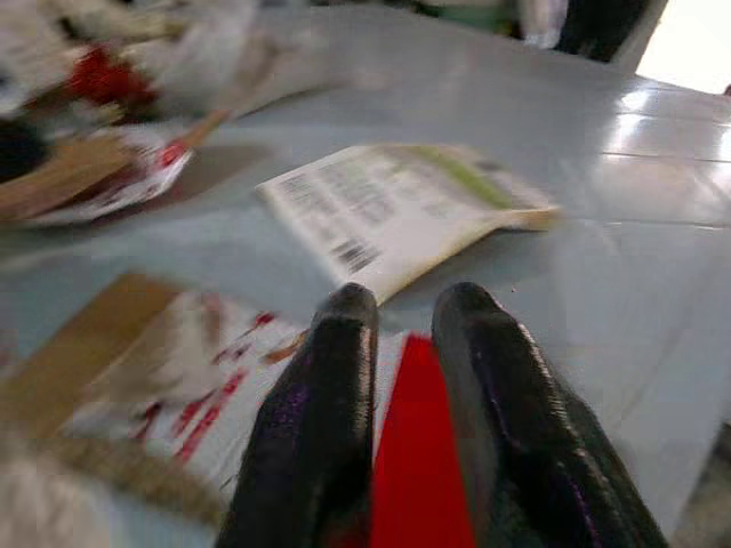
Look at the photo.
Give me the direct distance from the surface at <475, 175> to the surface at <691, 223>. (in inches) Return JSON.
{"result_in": 6.0}
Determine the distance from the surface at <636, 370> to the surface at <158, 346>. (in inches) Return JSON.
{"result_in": 7.5}
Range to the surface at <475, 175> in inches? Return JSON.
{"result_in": 11.1}
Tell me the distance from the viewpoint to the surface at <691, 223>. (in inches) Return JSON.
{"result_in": 12.0}
